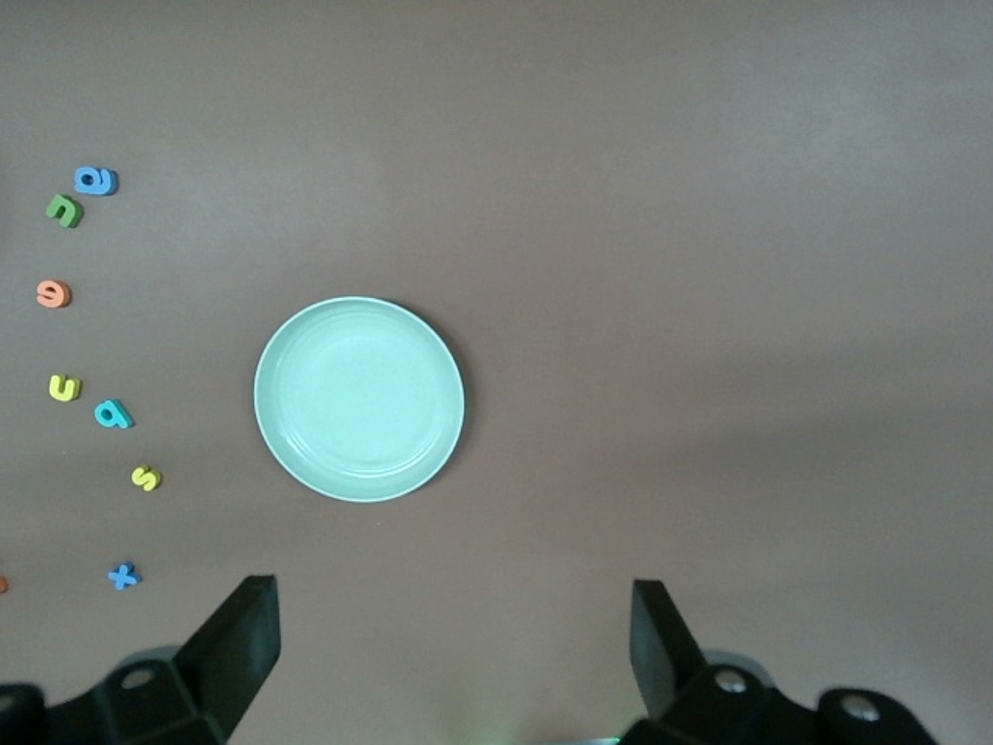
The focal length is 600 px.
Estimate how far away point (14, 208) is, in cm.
55.7
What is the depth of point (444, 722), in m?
0.661
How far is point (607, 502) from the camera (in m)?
0.601
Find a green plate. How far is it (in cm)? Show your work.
Pixel: (359, 398)
Edges: (253, 399), (464, 399)
Size in the image = 464 - 253 = 211 px
True size: about 19.9 cm
Depth = focal length * true size / size in the image = 600 * 19.9 / 211 = 56.6 cm
